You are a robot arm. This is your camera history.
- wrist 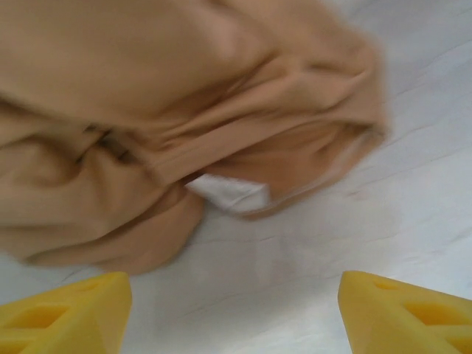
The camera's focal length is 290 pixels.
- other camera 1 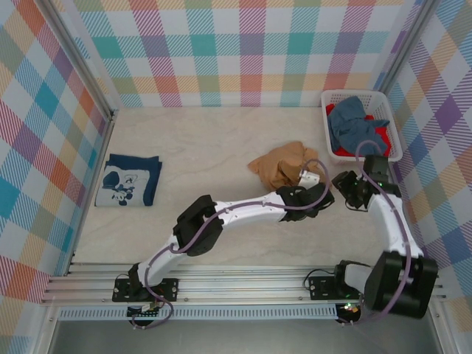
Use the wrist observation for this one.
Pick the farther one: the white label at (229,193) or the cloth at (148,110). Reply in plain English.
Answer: The white label lies farther out.
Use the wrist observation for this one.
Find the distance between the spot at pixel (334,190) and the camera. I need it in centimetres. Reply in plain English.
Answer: Roughly 16.7cm from the viewpoint.
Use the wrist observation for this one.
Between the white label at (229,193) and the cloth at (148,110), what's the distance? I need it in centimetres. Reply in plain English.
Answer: 5.4cm or so.
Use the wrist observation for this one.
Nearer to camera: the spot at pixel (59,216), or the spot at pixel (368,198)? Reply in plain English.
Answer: The spot at pixel (59,216).
